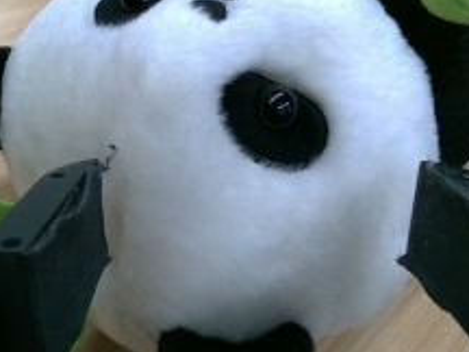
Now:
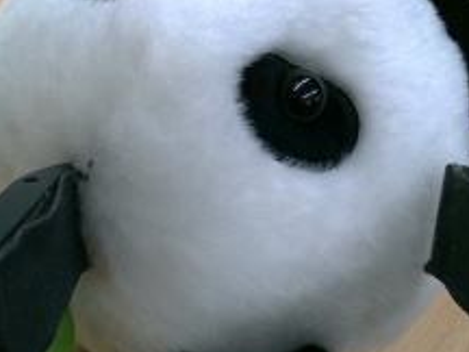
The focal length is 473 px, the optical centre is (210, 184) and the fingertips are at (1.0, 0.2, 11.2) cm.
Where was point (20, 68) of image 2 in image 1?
[42, 86]
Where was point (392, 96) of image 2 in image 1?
[355, 106]
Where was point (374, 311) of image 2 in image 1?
[344, 293]
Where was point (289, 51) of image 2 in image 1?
[266, 69]
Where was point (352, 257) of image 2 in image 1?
[321, 244]
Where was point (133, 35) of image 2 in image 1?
[133, 60]
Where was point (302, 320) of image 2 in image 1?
[280, 299]
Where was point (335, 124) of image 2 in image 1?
[306, 131]
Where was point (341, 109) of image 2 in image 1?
[313, 118]
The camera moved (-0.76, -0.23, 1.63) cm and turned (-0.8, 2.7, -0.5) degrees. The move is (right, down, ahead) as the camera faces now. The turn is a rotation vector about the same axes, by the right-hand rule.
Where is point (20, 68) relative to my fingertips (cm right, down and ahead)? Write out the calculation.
Match in image 1: (42, 86)
Lens distortion: small
Without the rotation = (42, 86) rotated by (0.8, -2.7, 0.5) degrees = (17, 76)
Disparity in y = 76 - 68 = 8 px, too small to triangulate
Depth by eye ≈ 11.6 cm
Right of the camera = (x - centre x) · depth / focal length = (20 - 210) · 11.6 / 473 = -4.7 cm
Down from the camera = (y - centre y) · depth / focal length = (68 - 184) · 11.6 / 473 = -2.8 cm
From the fingertips = (right, down, depth) - fingertips = (-4.7, -2.8, 11.6) - (1.0, 0.2, 11.2) = (-5.7, -3.0, 0.4) cm
Between the fingers? no
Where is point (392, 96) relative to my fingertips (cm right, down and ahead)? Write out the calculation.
Match in image 1: (355, 106)
Lens distortion: small
Without the rotation = (355, 106) rotated by (0.8, -2.7, 0.5) degrees = (332, 101)
Disparity in x = 332 - 392 = -60 px
Pixels from centre = 332 - 210 = 122 px
Depth = (focal length · move right - pixels from centre · move ahead) / disparity = (473 · (-0.76) - 122 · 1.63) / (-60) = (-359.48 - 198.86) / (-60) = -558.34 / (-60) = 9.3 cm
Right of the camera = (x - centre x) · depth / focal length = (392 - 210) · 9.3 / 473 = 3.6 cm
Down from the camera = (y - centre y) · depth / focal length = (96 - 184) · 9.3 / 473 = -1.7 cm
From the fingertips = (right, down, depth) - fingertips = (3.6, -1.7, 9.3) - (1.0, 0.2, 11.2) = (2.6, -1.9, -1.9) cm
Between the fingers? no
